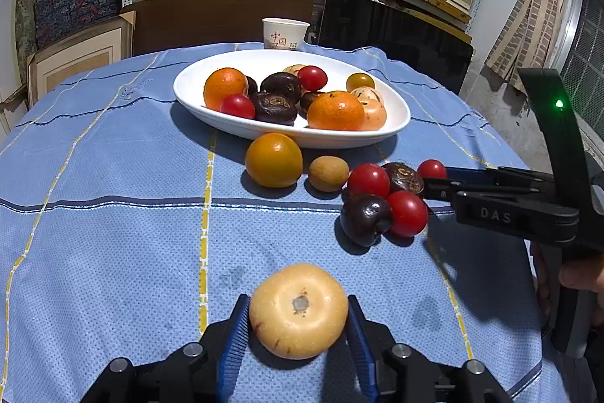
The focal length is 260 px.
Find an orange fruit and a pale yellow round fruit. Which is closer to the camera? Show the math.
Orange fruit: pixel (337, 110), depth ≈ 17.7 cm
Pale yellow round fruit: pixel (297, 311), depth ≈ 9.6 cm
Comparison: 9.6 < 17.7
Closer to the camera: pale yellow round fruit
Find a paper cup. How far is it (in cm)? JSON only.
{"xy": [284, 33], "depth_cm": 28.2}
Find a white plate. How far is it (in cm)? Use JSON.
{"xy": [256, 63], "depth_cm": 29.1}
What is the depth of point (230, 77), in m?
0.181
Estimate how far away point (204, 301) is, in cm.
12.3
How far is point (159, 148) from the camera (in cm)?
18.3
